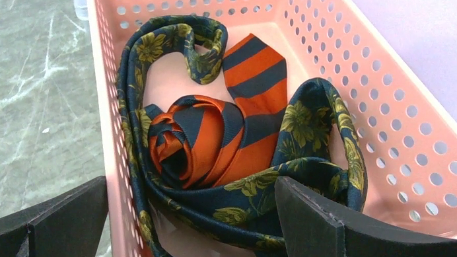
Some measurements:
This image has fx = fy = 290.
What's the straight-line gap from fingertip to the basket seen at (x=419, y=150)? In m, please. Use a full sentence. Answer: Measured at the fingertips, my distance to the basket is 0.151 m.
